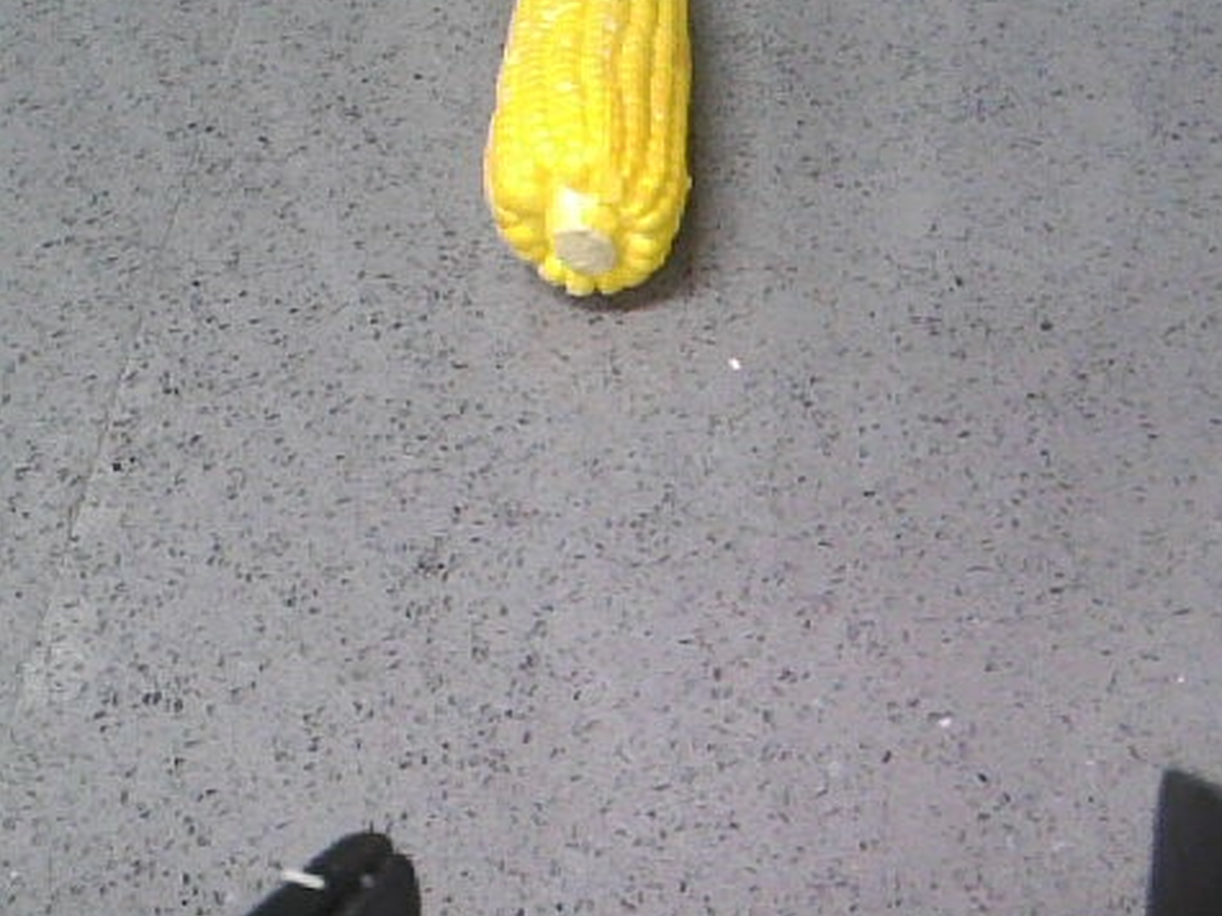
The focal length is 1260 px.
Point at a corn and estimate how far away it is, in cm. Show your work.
Position in the image: (590, 132)
Opposite edges: (490, 136), (691, 141)
Span in pixels = sqrt((691 - 490)^2 + (141 - 136)^2) = 201 px
True span ≈ 5.2 cm
Depth = focal length * true span / span in pixels = 1260 * 5.2 / 201 = 32.6 cm
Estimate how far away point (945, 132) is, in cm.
37.7
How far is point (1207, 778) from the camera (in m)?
0.268
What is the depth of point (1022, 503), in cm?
30.5
